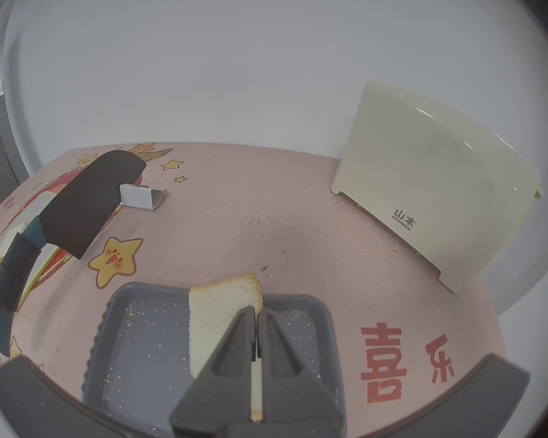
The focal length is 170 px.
### What's the distance from my viewpoint to the bread slice at x=218, y=312? Use centimetres.
The depth of the bread slice at x=218, y=312 is 8.5 centimetres.

### distance from camera to the grey plate at x=134, y=358? Use centimetres.
The z-distance from the camera to the grey plate at x=134, y=358 is 6.7 centimetres.

### How far is the point at x=286, y=288 from me, looking through this camera? Use centimetres.
The depth of the point at x=286, y=288 is 13.3 centimetres.

